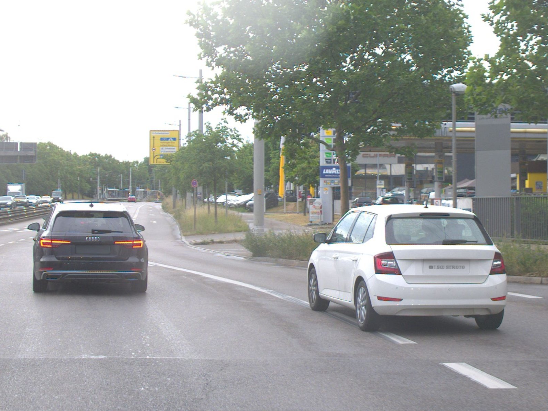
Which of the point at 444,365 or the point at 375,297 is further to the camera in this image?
the point at 375,297

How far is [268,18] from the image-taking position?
29923 mm

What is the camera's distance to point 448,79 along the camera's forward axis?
1238 inches

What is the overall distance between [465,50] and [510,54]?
6.27 m

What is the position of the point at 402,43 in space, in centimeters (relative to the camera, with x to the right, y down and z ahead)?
(305, -380, 2780)

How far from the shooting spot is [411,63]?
95.2 ft

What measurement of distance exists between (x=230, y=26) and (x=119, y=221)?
14817 mm

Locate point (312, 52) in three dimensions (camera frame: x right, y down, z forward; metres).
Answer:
(0.96, -3.77, 29.21)

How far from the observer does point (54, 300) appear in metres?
17.1

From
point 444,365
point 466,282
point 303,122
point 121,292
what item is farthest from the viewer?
point 303,122

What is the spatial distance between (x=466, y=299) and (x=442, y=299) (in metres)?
0.26

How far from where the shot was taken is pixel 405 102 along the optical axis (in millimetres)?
33253

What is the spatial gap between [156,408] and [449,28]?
21.5 meters

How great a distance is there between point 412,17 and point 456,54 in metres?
1.70

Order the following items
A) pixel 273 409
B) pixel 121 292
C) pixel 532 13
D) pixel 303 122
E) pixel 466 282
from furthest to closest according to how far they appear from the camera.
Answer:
1. pixel 303 122
2. pixel 532 13
3. pixel 121 292
4. pixel 466 282
5. pixel 273 409

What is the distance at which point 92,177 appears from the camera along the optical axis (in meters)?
17.2

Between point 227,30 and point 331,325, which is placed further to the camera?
point 227,30

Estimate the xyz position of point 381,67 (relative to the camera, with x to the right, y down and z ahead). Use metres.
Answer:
(2.59, -3.31, 28.44)

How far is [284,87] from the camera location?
3408 cm

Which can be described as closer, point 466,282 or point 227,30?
point 466,282

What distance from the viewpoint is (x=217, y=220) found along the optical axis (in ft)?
214

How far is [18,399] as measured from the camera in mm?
9034

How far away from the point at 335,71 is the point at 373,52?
10.1 ft
